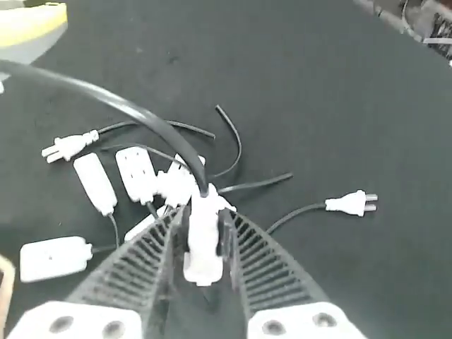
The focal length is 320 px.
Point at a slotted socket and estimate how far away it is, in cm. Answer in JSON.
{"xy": [138, 174], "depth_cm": 31.1}
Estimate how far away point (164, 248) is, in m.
0.10
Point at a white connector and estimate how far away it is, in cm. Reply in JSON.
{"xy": [203, 253], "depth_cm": 12.9}
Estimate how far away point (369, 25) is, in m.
0.42
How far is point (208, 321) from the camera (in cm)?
29.2
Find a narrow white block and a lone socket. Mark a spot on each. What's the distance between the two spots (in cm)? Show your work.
Narrow white block: at (94, 182), depth ~ 30.5 cm
Lone socket: at (55, 258), depth ~ 27.8 cm
Offset in the image plane ~ 6.8 cm
Depth offset = 30.5 - 27.8 = 2.7 cm
Distance = sqrt(offset in the image plane**2 + depth offset**2) = sqrt(6.8**2 + 2.7**2) = 7.3 cm
